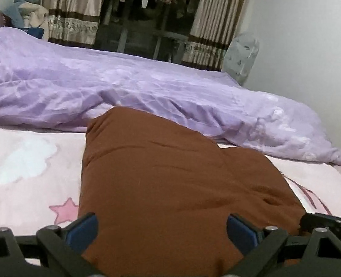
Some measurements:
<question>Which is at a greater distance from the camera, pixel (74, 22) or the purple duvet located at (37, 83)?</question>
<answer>pixel (74, 22)</answer>
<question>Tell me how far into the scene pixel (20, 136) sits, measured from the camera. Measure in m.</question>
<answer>0.400</answer>
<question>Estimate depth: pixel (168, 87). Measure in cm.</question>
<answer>72.8</answer>
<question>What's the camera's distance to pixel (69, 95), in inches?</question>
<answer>19.9</answer>
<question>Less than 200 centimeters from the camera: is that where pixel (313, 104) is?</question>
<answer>yes</answer>
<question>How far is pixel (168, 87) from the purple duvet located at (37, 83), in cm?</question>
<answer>40.6</answer>
